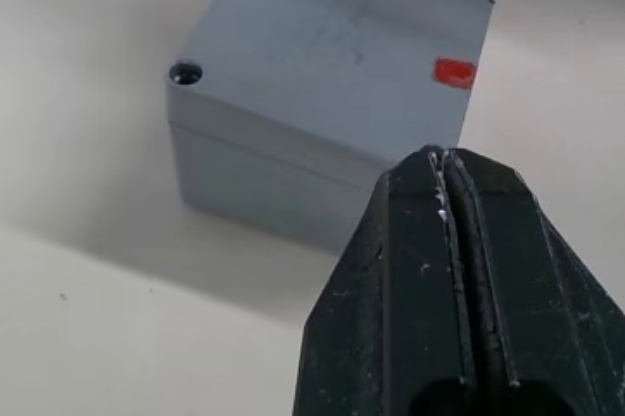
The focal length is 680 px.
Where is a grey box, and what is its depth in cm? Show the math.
Position in the image: (308, 85)
Edges: (191, 39), (460, 129)
Size in the image = √((460 - 191)² + (129 - 39)²) = 284 px
True size ≈ 6.7 cm
Distance = focal length × true size / size in the image = 680 × 6.7 / 284 = 16.0 cm
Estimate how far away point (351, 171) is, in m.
0.159
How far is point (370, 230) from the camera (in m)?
0.078
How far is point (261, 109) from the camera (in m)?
0.153
